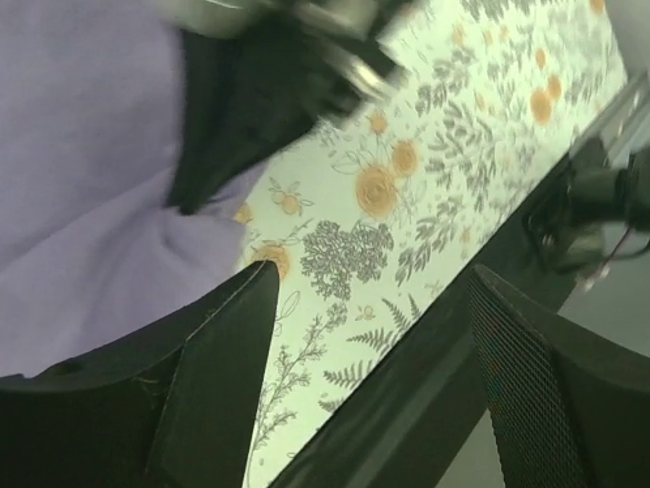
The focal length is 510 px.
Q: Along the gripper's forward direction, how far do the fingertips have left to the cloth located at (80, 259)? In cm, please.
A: 6.5 centimetres.
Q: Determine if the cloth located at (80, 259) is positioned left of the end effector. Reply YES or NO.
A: YES.
